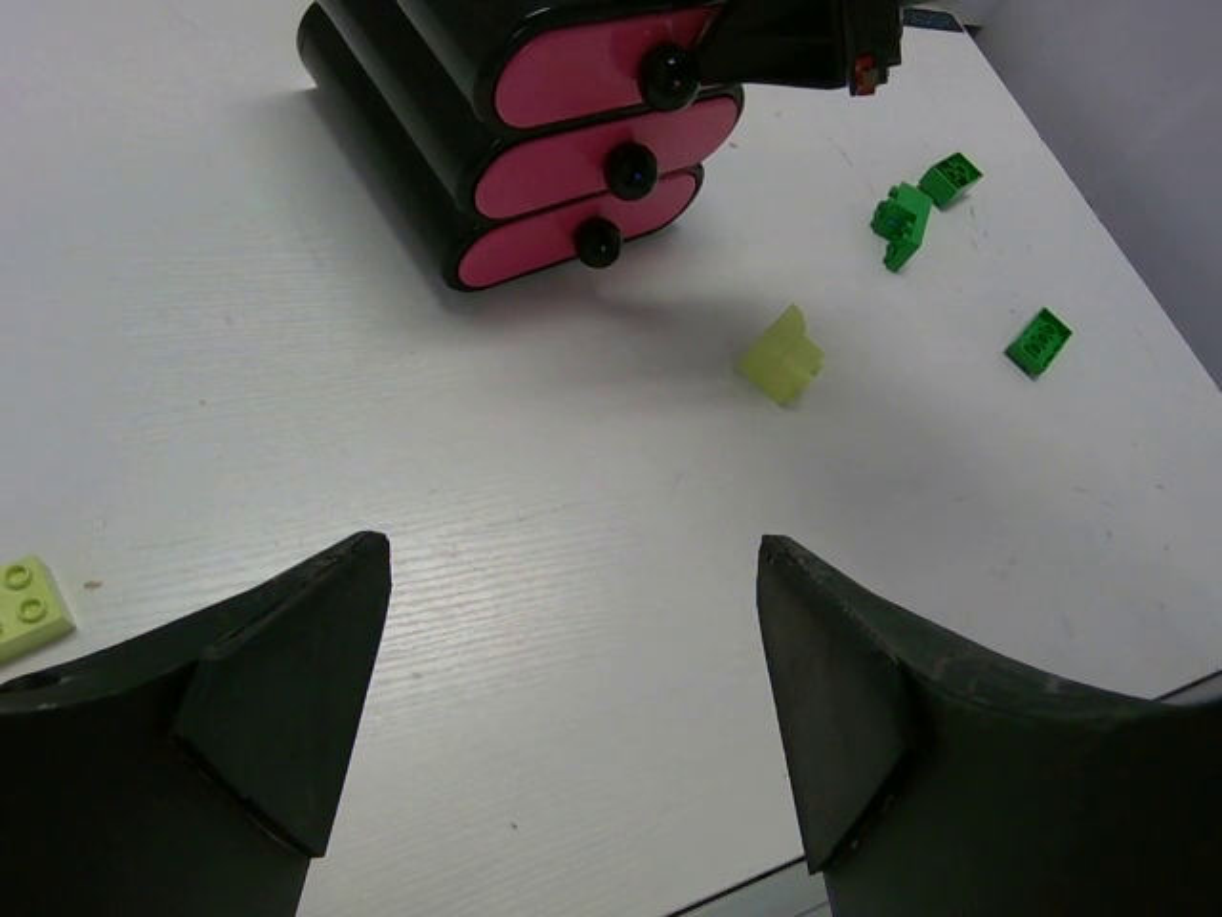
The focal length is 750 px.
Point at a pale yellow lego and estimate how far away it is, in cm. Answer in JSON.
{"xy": [783, 362], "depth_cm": 46.8}
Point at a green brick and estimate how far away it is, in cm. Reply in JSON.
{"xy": [1033, 352], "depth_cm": 57.9}
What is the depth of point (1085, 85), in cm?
77.0
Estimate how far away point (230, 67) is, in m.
0.480
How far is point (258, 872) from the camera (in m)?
0.094
